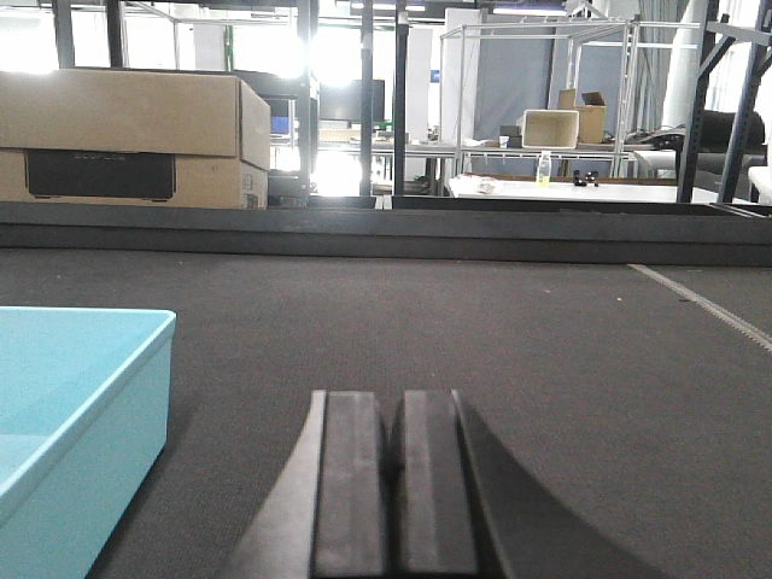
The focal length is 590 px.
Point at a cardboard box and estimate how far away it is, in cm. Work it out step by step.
Position in the image: (109, 117)
Opposite edges: (131, 203), (136, 71)
Span in the image = √((136 - 131)² + (203 - 71)²) = 132 px
Actual span ≈ 20.8 cm
Distance = focal length × actual span / span in the image = 590 × 20.8 / 132 = 93.0 cm
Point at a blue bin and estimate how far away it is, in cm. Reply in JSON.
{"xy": [85, 373], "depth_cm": 42.3}
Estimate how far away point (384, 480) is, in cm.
8.9
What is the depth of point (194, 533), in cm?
34.4
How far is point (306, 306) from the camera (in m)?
0.74
